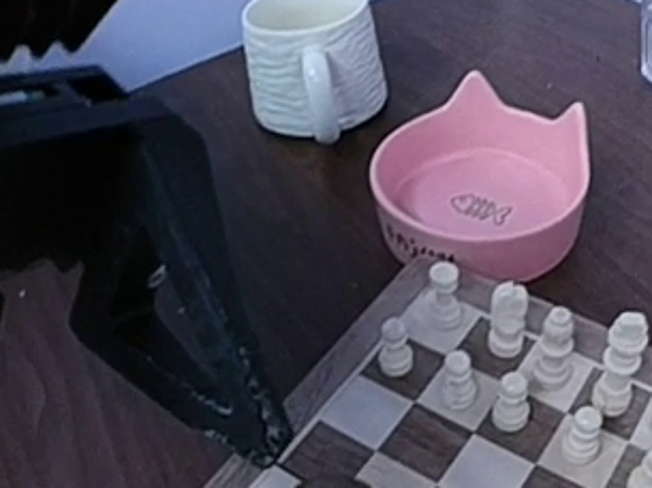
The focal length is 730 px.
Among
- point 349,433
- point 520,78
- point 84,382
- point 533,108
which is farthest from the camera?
point 520,78

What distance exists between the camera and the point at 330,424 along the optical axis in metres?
0.311

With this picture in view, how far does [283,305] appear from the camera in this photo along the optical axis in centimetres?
40.4

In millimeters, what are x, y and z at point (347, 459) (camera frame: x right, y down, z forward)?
(9, 90, 297)

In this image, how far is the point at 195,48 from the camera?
0.700 meters

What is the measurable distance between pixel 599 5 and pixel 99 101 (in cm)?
60.3

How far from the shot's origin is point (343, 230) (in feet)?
1.455

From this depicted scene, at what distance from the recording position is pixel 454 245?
371 millimetres

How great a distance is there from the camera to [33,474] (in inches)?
13.36

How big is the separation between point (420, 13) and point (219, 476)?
1.638ft

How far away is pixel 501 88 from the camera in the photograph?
21.46 inches

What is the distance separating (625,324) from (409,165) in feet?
0.711

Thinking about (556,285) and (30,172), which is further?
(556,285)

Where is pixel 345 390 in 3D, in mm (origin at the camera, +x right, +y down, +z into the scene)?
(9, 66, 324)

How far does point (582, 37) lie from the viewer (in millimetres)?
596

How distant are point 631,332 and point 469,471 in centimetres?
8.7

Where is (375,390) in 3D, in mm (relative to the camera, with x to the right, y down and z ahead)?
(22, 66, 322)

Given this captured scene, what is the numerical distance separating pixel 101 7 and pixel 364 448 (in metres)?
0.225

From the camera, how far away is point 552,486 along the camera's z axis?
273 mm

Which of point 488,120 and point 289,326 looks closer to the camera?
point 289,326

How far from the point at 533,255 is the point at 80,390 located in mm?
257

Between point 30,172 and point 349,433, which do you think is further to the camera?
point 349,433

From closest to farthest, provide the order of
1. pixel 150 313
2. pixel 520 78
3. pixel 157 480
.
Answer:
pixel 150 313 → pixel 157 480 → pixel 520 78
